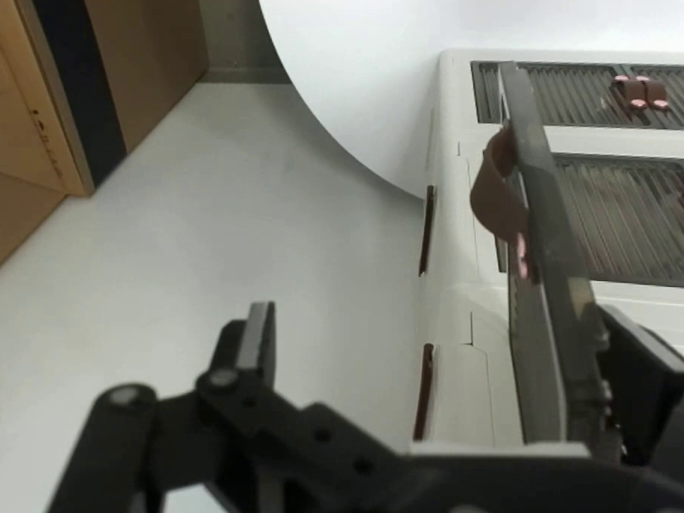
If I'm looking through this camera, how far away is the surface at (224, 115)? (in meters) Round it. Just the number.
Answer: 1.51
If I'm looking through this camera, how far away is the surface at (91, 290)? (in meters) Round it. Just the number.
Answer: 0.93
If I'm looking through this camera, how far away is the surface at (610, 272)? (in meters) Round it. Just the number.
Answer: 0.44
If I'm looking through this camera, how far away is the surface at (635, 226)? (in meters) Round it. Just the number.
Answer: 0.49
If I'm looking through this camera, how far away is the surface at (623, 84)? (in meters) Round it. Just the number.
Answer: 0.73
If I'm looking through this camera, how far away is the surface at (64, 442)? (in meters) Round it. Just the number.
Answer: 0.69
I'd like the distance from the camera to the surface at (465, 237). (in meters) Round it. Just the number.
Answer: 0.47
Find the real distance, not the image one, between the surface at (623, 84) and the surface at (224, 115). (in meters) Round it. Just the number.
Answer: 1.05
